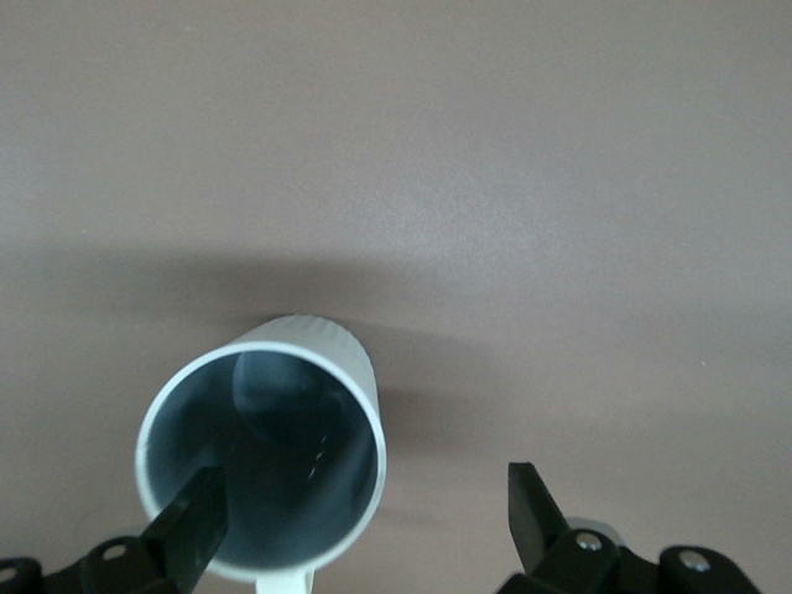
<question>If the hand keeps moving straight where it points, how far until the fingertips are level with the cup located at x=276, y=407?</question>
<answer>3.3 inches</answer>
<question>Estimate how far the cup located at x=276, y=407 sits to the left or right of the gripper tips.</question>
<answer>2.0 inches left</answer>
